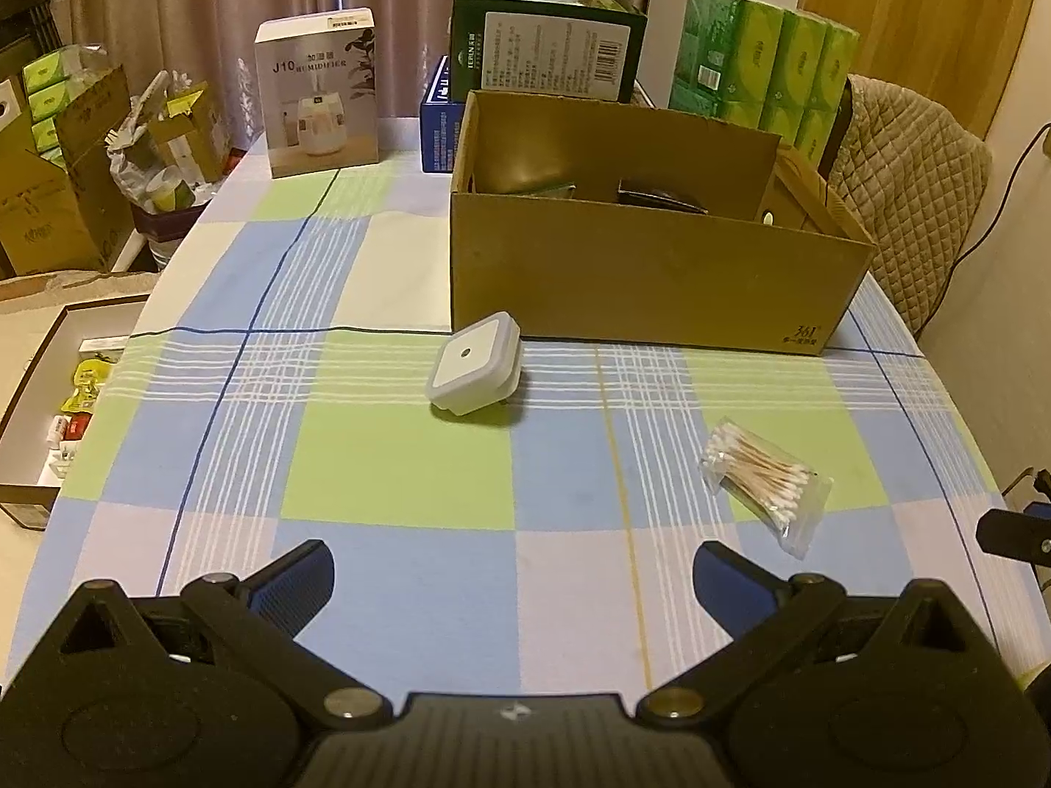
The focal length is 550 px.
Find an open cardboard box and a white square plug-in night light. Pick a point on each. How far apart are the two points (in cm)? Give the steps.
Open cardboard box: at (648, 278), depth ≈ 38.2 cm
White square plug-in night light: at (475, 375), depth ≈ 34.3 cm
Offset across the image ≈ 14.2 cm
Depth offset = 38.2 − 34.3 = 3.9 cm
Total distance = √(offset across the image² + depth offset²) = √(14.2² + 3.9²) = 14.7 cm
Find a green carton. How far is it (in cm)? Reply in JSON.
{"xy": [548, 39], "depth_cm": 47.0}
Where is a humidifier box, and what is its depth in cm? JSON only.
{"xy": [320, 94], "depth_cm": 50.7}
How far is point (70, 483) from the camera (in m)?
0.303
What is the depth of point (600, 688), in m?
0.266
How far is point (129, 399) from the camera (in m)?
0.357
